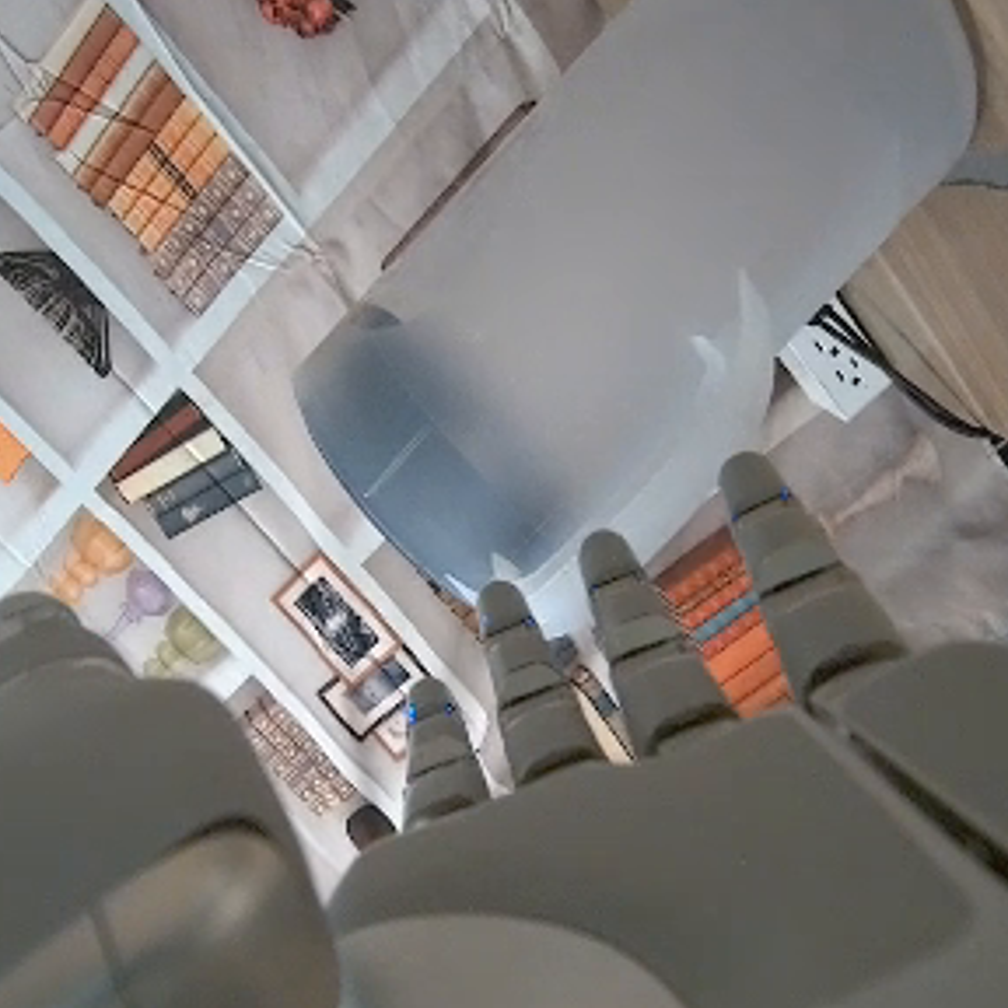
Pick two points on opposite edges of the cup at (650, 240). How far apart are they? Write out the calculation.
True size ~ 12.8 cm
Edge pixels: (522, 124), (776, 354)
Size in pixels = sqrt((776 - 522)**2 + (354 - 124)**2) = 343 px
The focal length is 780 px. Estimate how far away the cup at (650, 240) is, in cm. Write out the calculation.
Distance = focal length * true size / size in pixels = 780 * 12.8 / 343 = 29.1 cm
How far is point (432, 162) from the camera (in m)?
0.59
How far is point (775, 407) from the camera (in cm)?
68.2
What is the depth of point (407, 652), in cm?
74.8
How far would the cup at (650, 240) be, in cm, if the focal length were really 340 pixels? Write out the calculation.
Distance = focal length * true size / size in pixels = 340 * 12.8 / 343 = 12.7 cm
